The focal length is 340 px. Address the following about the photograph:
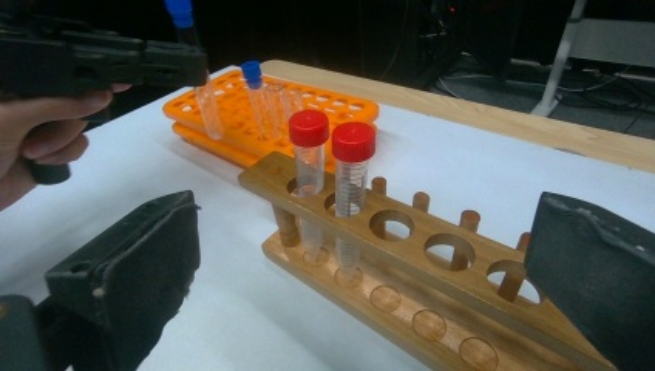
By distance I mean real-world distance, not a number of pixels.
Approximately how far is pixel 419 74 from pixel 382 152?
150.4 cm

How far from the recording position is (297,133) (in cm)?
16.9

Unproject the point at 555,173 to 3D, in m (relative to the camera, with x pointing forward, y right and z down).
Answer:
(0.311, 0.213, -0.010)

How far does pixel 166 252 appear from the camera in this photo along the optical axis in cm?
7.0

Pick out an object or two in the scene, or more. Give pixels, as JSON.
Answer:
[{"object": "wooden rack", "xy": [431, 262]}]

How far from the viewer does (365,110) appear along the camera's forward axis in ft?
1.123

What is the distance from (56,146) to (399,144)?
30.3 cm

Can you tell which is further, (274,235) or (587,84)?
(587,84)

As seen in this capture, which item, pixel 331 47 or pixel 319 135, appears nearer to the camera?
pixel 319 135

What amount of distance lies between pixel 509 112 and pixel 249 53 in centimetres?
125.9

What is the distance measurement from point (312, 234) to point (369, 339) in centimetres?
7.6

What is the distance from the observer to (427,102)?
48.4cm

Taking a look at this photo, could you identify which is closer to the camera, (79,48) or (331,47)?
(79,48)

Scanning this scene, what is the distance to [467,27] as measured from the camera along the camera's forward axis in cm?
189.5

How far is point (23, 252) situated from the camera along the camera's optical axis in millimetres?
306

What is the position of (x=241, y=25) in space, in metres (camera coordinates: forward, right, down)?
(1.382, -0.352, -0.659)

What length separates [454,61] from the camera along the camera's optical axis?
200.2 centimetres

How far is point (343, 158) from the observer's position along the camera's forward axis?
15.8 cm
